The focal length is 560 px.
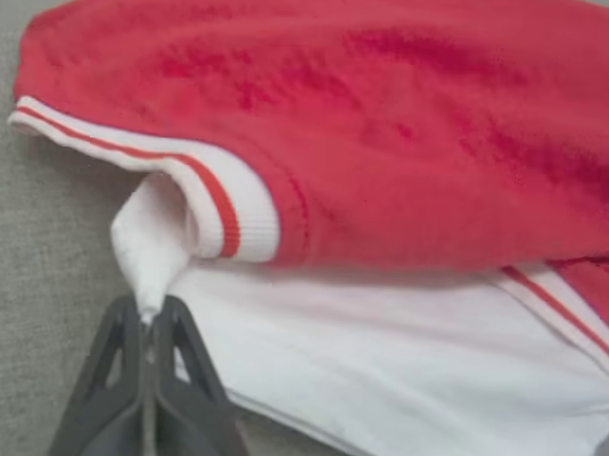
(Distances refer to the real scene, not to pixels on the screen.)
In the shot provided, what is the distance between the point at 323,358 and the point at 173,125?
0.236ft

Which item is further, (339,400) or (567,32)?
(567,32)

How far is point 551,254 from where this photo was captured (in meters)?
0.173

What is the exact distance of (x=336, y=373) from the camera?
13.6 centimetres

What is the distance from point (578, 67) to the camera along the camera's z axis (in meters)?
0.189

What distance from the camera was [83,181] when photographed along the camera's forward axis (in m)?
0.158

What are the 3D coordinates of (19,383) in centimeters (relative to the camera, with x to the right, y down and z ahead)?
(-6.4, 3.5, 11.3)

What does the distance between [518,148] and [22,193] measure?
14.1 cm

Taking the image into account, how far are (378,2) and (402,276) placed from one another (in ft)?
0.294

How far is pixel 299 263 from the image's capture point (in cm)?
13.4

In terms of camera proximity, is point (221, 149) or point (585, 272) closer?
point (221, 149)

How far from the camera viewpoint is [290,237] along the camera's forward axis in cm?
12.8

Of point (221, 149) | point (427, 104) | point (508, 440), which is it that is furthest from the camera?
point (427, 104)

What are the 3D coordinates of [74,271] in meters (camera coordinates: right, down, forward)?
(-0.060, 0.011, 0.137)

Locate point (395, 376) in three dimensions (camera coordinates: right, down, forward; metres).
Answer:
(0.022, 0.037, 0.142)

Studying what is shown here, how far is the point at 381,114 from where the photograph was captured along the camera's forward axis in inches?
6.57

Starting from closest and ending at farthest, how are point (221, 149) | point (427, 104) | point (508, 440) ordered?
1. point (221, 149)
2. point (508, 440)
3. point (427, 104)

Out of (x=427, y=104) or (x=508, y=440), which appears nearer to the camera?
(x=508, y=440)

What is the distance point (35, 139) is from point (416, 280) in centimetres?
12.1

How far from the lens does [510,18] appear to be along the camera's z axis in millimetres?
191

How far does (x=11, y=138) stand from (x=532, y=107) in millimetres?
155

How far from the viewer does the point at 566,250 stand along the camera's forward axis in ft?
0.575

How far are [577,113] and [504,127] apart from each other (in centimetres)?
2.8
